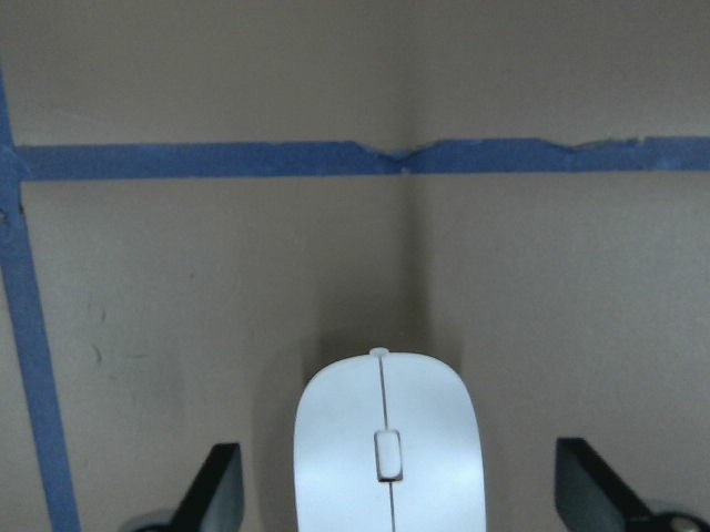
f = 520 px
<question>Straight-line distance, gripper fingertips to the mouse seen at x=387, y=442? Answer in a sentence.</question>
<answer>From the end effector fingertips to the mouse seen at x=387, y=442 it is 0.5 inches.</answer>
